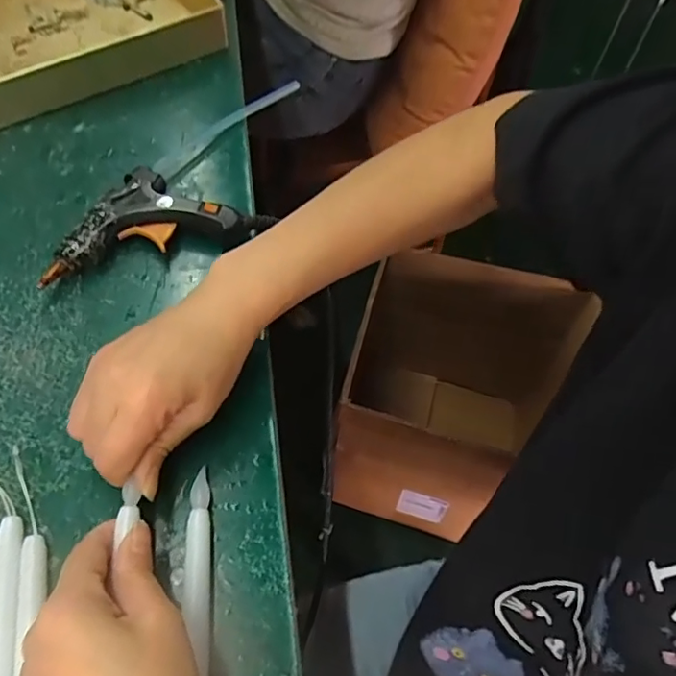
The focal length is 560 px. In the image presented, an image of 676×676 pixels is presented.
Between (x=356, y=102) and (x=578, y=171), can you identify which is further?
(x=356, y=102)

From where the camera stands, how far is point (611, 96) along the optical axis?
11.63 inches

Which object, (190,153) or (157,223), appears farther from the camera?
(190,153)

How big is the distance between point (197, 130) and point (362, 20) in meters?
0.504

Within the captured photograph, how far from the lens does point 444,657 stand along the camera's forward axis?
15.16 inches

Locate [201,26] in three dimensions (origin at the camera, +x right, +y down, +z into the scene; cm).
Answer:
(-12.9, -28.9, 51.5)

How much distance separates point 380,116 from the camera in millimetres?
985

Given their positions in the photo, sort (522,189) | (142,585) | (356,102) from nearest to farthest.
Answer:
(142,585) → (522,189) → (356,102)

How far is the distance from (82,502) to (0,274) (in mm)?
188

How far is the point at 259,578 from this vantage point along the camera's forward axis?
0.287m

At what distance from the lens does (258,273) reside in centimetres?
31.2

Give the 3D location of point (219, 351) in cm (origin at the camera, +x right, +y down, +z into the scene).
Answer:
(-6.5, 0.8, 29.9)

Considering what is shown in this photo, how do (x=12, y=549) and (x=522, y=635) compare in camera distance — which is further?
(x=522, y=635)

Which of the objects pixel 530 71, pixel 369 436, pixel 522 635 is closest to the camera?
pixel 522 635

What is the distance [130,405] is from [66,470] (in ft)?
0.261

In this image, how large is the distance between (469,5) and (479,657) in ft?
2.590

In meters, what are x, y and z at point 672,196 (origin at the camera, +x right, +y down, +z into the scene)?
(0.143, -0.061, 0.261)

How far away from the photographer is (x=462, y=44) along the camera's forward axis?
826mm

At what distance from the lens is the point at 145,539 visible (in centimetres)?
26.2

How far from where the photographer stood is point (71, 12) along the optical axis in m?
0.560

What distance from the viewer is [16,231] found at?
40.3cm

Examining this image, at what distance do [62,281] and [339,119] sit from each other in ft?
2.474

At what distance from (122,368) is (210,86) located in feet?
1.176
